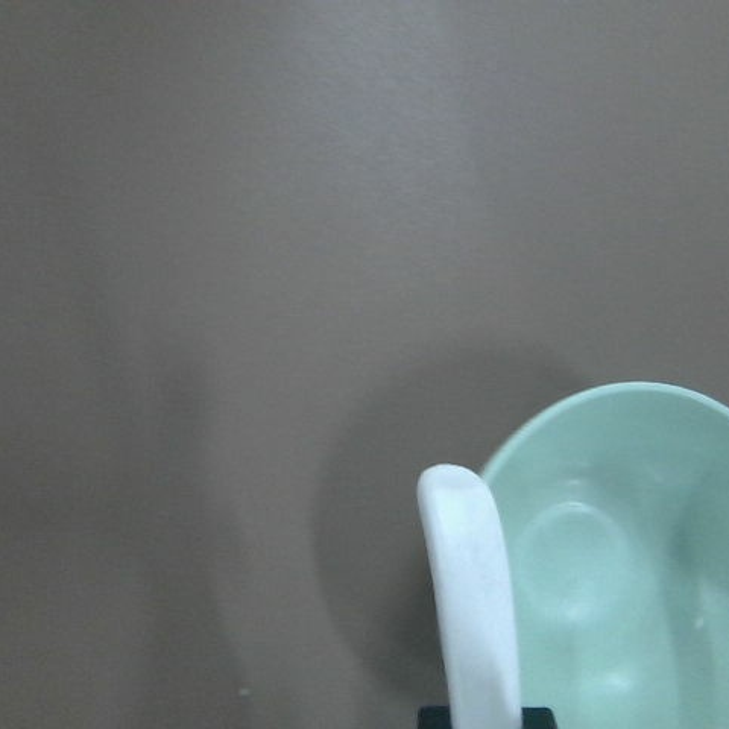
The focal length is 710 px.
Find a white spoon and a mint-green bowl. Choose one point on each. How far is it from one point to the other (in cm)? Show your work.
White spoon: pixel (457, 509), depth ~ 14.3 cm
Mint-green bowl: pixel (664, 542), depth ~ 27.6 cm
Difference in the image plane ~ 9.3 cm
Depth difference = 27.6 - 14.3 = 13.3 cm
Distance = sqrt(difference in the image plane**2 + depth difference**2) = sqrt(9.3**2 + 13.3**2) = 16.2 cm
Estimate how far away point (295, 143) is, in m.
0.270
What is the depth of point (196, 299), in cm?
25.0
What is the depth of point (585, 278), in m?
0.294
